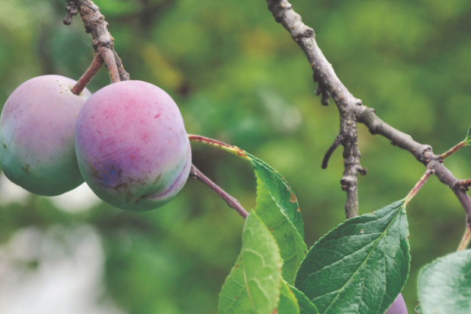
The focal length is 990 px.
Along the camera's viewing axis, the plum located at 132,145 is 12.3 inches out.
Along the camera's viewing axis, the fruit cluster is 12.2 inches out.
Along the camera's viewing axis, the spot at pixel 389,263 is 12.3 inches out.
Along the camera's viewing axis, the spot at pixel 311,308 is 12.0 inches out.
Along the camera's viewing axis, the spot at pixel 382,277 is 12.2 inches out.
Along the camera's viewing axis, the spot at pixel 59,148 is 13.3 inches out.
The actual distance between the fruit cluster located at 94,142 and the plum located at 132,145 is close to 0.5 inches.
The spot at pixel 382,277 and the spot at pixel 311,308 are 1.0 inches apart.
